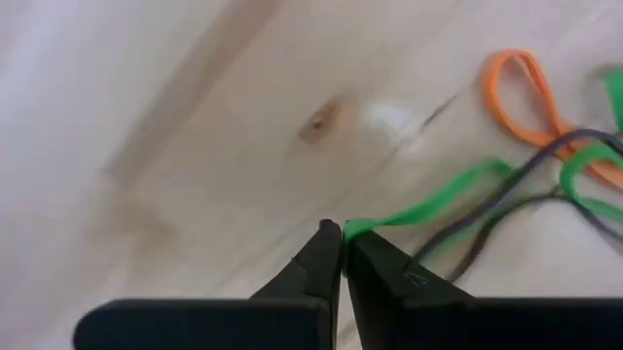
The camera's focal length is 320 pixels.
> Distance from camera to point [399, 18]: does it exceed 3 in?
Yep.
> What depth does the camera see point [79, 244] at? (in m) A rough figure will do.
Estimated at 0.13 m.
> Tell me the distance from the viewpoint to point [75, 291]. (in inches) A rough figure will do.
Approximately 5 in.
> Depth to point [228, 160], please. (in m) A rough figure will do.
0.11 m.
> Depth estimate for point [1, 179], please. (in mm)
117 mm or so.
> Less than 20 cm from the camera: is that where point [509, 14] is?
Yep.
